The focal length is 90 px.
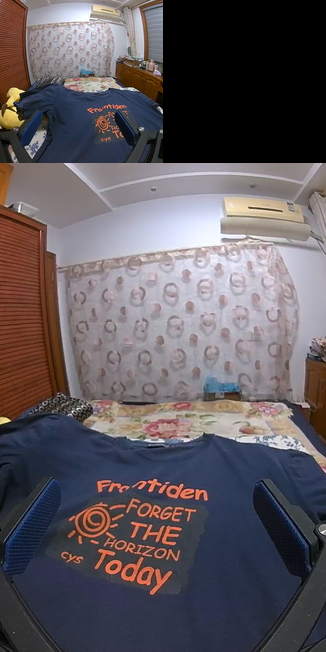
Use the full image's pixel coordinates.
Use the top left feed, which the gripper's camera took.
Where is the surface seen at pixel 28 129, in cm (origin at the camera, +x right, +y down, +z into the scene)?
(-5.4, 4.8, 6.4)

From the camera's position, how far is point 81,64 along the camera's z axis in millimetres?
2213

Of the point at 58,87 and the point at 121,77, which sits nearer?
the point at 58,87

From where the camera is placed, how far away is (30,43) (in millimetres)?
1811

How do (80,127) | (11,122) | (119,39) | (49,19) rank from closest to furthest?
(80,127), (11,122), (49,19), (119,39)

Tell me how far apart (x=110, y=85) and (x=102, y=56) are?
3.688 ft

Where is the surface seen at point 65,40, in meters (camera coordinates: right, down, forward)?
(-0.392, -1.030, 1.956)

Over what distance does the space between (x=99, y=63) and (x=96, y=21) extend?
1.173m

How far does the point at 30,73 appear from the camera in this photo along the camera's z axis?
2074 mm

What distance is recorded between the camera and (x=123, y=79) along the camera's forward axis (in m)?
1.992

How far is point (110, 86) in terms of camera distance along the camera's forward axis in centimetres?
128.1

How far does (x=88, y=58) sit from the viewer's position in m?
2.185

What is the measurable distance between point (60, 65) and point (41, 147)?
2104 mm

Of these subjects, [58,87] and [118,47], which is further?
[118,47]

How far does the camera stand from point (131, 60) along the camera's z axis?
163.4 cm

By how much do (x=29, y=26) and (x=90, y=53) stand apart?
6.212 ft

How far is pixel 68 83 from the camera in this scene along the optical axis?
1380 millimetres
